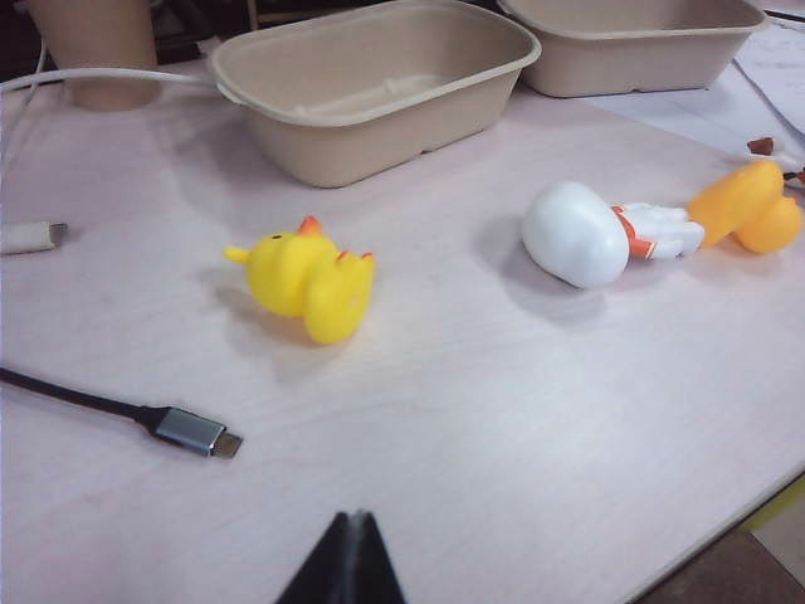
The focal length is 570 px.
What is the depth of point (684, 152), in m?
0.35
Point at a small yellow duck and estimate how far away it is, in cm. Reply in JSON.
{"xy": [299, 276], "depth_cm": 21.3}
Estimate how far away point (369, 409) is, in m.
0.21
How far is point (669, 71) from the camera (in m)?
0.39
